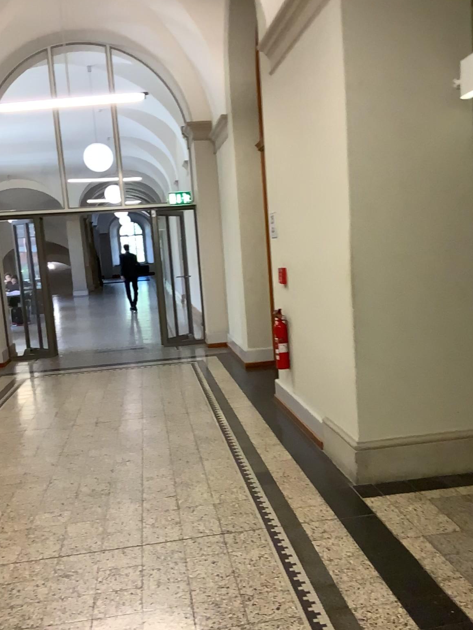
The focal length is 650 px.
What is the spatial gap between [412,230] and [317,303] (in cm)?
93

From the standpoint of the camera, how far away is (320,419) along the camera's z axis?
4452 mm

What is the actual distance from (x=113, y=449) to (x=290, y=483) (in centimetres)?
154

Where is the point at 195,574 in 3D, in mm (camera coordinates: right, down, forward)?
(-181, 1150, 2826)

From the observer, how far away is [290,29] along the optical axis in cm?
440

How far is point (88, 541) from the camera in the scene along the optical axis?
325cm

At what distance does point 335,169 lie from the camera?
3704mm

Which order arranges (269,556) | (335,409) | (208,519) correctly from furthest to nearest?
(335,409)
(208,519)
(269,556)

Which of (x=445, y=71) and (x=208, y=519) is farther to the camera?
(x=445, y=71)

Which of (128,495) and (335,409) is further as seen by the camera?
(335,409)

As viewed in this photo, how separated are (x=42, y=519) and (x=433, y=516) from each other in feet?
6.90

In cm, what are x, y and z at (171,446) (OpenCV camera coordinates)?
(-48, 97, 473)

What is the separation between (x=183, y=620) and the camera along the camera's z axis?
248 centimetres

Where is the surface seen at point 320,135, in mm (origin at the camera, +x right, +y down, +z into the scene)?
(506, -1077, 3925)

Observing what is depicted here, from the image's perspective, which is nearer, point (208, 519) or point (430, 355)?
point (208, 519)

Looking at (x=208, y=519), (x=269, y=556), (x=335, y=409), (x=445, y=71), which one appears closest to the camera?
(x=269, y=556)

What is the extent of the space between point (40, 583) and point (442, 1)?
3662mm

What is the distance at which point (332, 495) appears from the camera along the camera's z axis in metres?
3.61

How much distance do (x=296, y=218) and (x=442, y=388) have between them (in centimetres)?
173

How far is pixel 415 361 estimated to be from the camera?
12.5 feet

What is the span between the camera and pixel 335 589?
2.61m

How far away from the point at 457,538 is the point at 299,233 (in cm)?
253

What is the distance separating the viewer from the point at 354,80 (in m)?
3.60
